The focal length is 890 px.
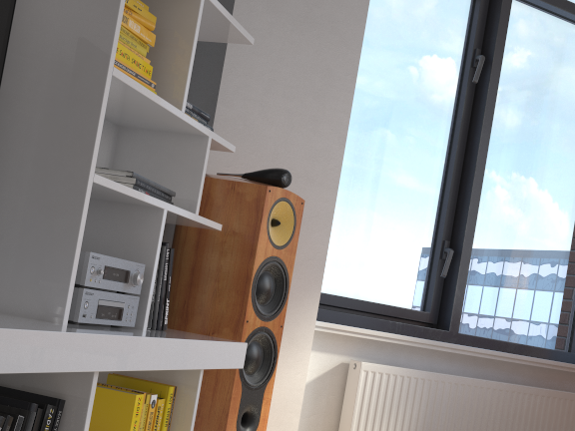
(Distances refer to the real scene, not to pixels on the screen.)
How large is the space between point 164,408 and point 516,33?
3.12 metres

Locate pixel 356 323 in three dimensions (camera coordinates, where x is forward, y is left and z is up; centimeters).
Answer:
(410, -32, -51)

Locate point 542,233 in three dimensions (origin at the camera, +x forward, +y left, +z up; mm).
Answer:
(4791, -1383, -101)

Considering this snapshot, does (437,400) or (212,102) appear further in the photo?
(437,400)

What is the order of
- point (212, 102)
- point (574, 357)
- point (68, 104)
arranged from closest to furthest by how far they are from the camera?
point (68, 104)
point (212, 102)
point (574, 357)

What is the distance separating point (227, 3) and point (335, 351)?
59.6 inches

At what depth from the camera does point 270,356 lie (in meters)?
2.98

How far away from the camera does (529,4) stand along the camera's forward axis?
15.6ft

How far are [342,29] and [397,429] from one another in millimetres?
1727

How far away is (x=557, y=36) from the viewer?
15.9 ft

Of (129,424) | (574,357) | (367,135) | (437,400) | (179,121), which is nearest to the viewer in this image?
(129,424)

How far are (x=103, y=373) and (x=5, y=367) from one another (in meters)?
1.08

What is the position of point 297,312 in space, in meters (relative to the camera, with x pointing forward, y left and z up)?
(3.58, -0.04, -0.40)

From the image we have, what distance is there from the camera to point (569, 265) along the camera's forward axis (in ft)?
16.0

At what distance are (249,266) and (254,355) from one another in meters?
0.30

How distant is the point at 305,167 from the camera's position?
3.61m

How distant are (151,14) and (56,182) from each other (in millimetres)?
591

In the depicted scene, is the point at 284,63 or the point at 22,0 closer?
the point at 22,0

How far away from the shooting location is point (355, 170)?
14.0ft

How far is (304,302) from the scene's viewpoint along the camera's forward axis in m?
3.59

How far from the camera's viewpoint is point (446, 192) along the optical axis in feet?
14.7

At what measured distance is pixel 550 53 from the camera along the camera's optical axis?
190 inches

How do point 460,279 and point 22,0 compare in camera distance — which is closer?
point 22,0
